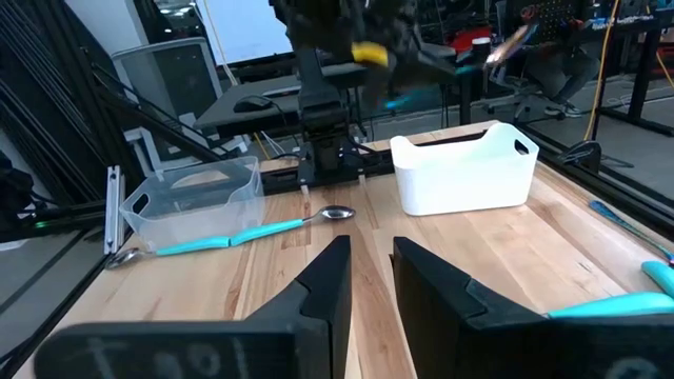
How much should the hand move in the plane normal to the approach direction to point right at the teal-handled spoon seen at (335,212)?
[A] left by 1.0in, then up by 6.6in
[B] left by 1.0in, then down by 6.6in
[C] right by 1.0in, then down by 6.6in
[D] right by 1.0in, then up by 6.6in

B

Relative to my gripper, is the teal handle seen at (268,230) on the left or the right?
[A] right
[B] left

B

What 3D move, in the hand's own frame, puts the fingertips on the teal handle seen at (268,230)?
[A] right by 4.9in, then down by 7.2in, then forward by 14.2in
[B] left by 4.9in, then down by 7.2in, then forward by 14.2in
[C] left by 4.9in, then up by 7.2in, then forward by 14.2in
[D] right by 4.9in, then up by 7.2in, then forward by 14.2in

B

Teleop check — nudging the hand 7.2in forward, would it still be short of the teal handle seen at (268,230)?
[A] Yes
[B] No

A

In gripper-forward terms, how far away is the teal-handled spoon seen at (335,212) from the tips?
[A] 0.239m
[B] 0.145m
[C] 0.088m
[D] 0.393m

D

